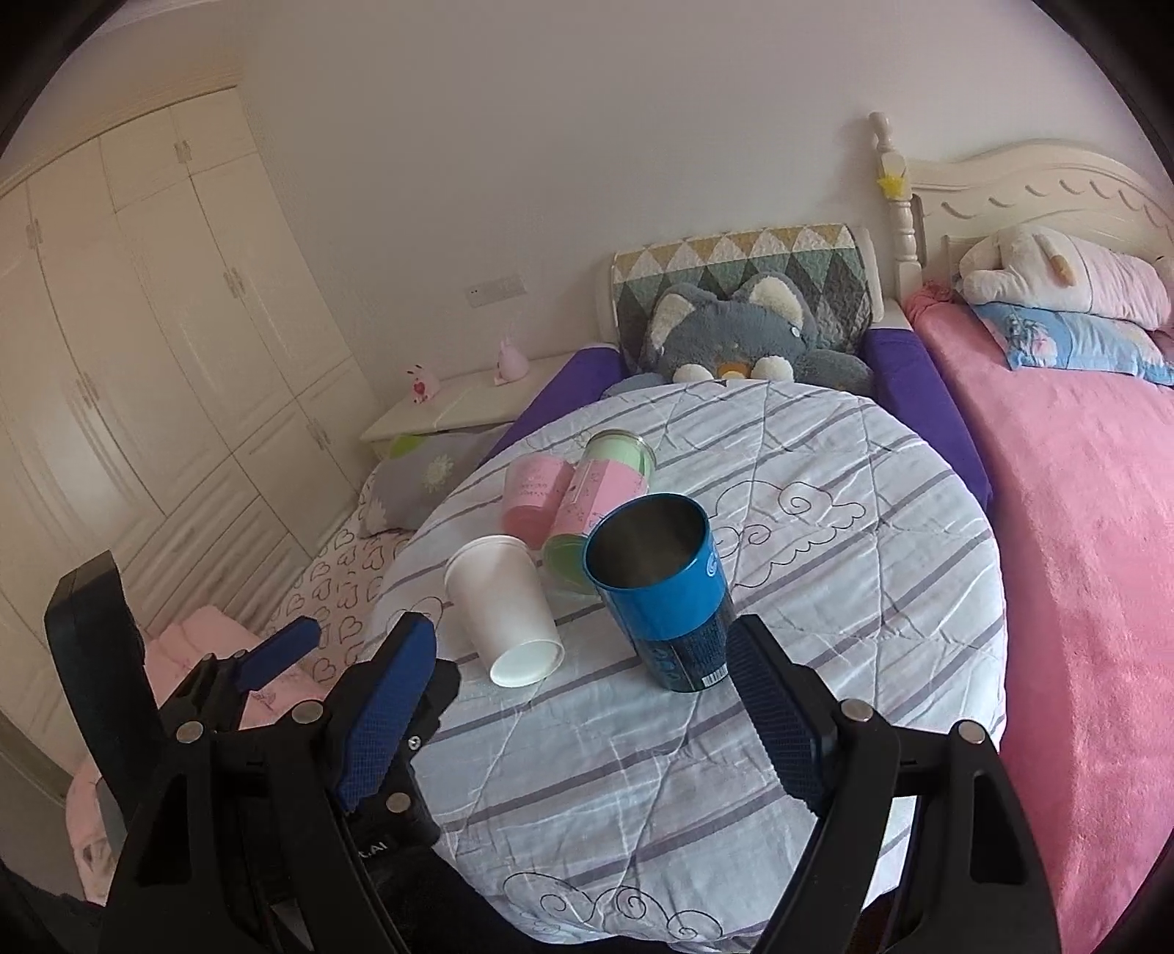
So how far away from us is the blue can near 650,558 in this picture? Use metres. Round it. 0.24
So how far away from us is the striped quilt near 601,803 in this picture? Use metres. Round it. 0.21
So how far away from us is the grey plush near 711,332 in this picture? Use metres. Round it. 0.91
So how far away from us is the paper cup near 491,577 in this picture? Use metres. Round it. 0.30
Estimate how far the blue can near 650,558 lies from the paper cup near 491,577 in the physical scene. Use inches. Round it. 5
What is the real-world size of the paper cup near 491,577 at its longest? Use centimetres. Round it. 11
